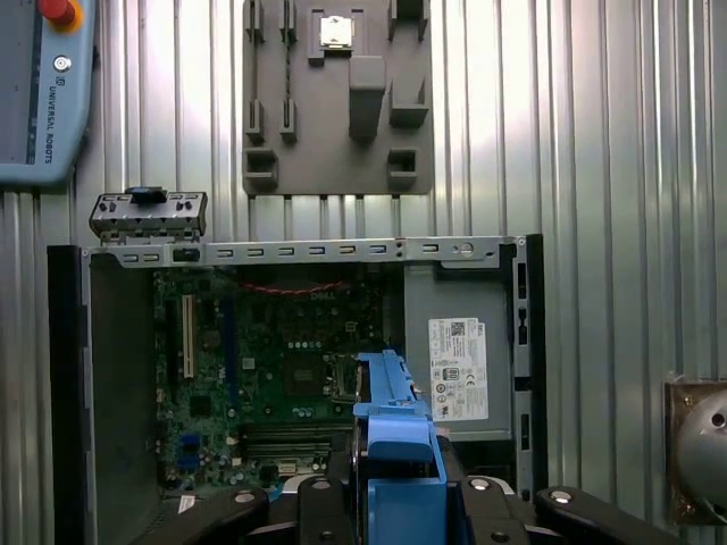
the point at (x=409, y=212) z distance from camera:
49.3 cm
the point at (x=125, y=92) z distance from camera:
48.9 cm
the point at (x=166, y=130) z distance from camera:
49.0 cm
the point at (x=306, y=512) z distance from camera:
9.6 cm
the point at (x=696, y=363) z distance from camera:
49.8 cm
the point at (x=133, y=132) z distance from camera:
49.0 cm
